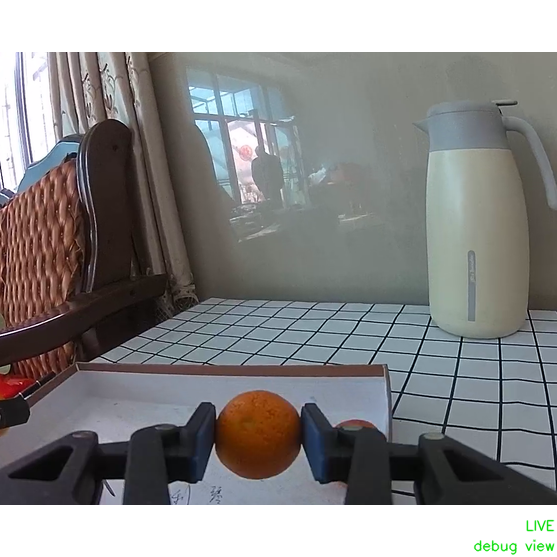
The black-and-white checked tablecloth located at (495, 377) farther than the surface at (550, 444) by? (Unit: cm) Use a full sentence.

The black-and-white checked tablecloth located at (495, 377) sits 10.4 cm further back.

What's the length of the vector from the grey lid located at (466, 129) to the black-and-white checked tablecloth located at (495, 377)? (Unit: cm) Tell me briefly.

About 25.9 cm, straight-line.

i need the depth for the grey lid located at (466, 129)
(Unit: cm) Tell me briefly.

35.2 cm from the camera.

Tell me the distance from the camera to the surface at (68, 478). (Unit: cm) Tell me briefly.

Depth: 5.9 cm.

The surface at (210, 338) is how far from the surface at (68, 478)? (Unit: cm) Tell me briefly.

Approximately 47.0 cm.

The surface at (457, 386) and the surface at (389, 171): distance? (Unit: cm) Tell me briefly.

That's roughly 34.1 cm.

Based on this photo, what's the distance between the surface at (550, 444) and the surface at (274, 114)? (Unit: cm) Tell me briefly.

Roughly 59.9 cm.

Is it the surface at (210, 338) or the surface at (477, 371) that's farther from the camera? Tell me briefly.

The surface at (210, 338) sits farther back.

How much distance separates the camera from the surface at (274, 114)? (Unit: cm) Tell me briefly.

That's 60.4 cm.

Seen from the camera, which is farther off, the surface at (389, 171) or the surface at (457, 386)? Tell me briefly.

The surface at (389, 171), by depth.

